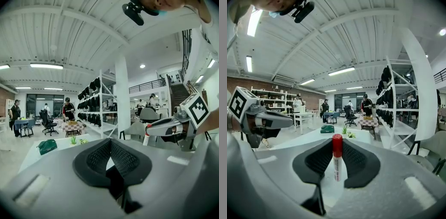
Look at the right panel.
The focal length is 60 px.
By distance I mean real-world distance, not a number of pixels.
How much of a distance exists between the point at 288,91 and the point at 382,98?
16.741ft

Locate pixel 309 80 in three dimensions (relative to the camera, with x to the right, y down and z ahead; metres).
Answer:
(-1.503, -1.586, 3.222)

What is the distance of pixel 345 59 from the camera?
6.749ft

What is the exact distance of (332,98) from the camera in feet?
16.282

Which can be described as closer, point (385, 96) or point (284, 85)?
point (385, 96)

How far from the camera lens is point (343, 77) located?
3.647 meters

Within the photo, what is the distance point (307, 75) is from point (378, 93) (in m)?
3.697

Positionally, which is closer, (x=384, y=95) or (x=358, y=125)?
(x=384, y=95)

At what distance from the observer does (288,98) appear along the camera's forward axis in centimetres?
349.5

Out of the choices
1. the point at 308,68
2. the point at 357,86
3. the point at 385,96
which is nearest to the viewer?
the point at 385,96

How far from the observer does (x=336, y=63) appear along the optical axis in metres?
2.320

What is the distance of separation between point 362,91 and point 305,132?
4.577 metres

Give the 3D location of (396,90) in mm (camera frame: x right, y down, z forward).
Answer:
(1254, -389, 1020)

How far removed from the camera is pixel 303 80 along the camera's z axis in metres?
3.789

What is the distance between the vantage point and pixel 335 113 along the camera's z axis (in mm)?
3696

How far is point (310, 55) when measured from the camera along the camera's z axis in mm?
1783

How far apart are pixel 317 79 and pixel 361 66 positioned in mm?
2807

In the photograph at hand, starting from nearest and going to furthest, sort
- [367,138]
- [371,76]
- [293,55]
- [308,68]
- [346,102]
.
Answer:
[367,138] → [293,55] → [308,68] → [371,76] → [346,102]

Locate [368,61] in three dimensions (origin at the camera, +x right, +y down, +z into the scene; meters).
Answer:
(1.262, -1.910, 2.066)

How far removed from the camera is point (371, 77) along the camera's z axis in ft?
11.208

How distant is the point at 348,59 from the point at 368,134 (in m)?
2.606

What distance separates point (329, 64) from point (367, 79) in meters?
2.643

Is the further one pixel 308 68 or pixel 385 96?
pixel 308 68
